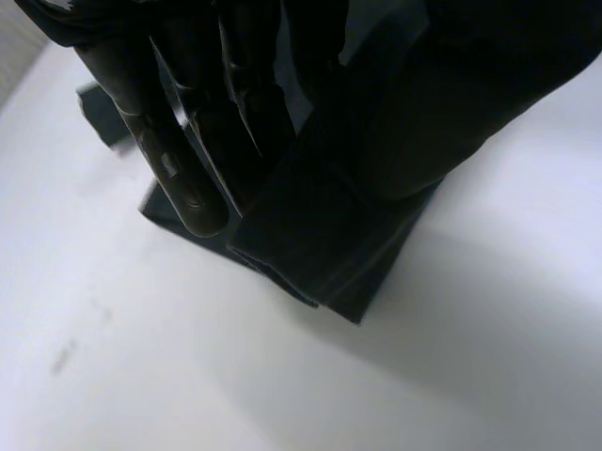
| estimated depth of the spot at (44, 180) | 65.3 cm |
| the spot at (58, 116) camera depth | 64.1 cm |
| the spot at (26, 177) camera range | 63.4 cm |
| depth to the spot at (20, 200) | 63.6 cm |
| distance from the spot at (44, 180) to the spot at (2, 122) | 10.8 cm |
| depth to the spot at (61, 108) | 64.1 cm |
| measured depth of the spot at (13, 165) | 62.0 cm |
